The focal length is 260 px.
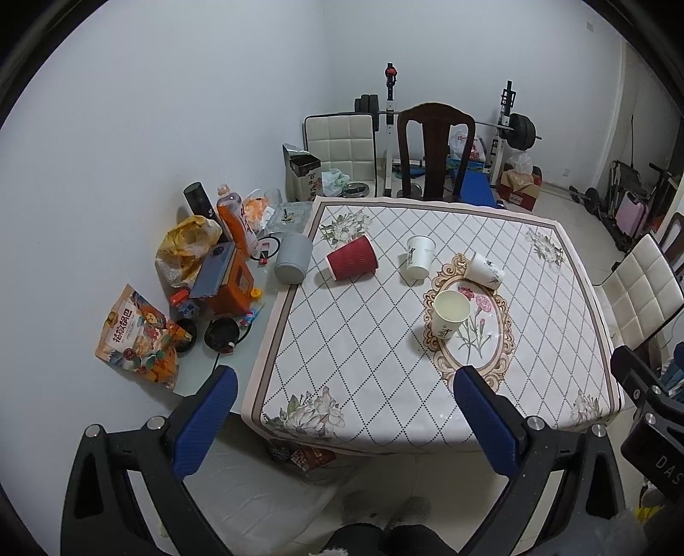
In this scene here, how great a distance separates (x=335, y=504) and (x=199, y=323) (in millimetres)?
934

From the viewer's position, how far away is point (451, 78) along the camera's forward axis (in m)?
1.576

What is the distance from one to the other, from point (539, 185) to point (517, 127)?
0.587 meters

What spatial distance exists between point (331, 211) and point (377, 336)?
0.464m

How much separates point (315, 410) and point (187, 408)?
1.397 feet

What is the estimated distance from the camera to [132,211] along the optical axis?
1.373 feet

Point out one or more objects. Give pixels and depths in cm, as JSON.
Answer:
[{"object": "snack packet", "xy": [138, 338], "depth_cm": 41.9}, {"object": "yellow bag", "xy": [188, 243], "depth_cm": 54.9}, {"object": "orange bottle", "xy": [232, 216], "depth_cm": 61.0}, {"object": "grey canister", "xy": [293, 258], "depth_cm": 60.6}]

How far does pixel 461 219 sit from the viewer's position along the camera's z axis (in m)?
0.753

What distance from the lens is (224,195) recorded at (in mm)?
580

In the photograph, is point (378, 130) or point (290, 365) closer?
point (290, 365)

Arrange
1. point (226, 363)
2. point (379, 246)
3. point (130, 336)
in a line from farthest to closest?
point (379, 246) → point (226, 363) → point (130, 336)

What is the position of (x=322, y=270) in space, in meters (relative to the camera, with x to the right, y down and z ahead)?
(-0.054, -0.050, 0.672)

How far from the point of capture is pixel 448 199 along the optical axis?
140.0cm

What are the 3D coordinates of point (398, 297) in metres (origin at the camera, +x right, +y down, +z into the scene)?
(0.126, 0.017, 0.600)

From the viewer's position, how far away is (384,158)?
2.340 meters

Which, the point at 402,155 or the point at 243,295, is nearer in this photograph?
the point at 243,295

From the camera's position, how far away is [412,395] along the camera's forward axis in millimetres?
459

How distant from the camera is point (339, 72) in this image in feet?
5.554
